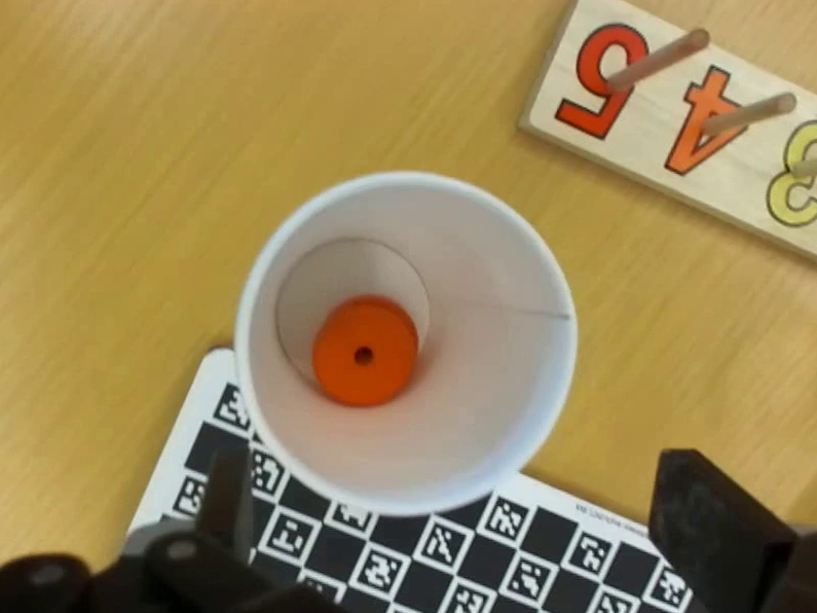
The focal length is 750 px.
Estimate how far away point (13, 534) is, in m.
0.302
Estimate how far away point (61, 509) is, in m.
0.302
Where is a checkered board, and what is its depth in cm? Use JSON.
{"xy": [527, 565], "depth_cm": 31.1}
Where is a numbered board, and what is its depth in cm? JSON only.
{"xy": [632, 128], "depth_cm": 28.4}
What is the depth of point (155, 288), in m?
0.291
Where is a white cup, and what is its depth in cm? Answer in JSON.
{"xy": [404, 457], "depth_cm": 22.7}
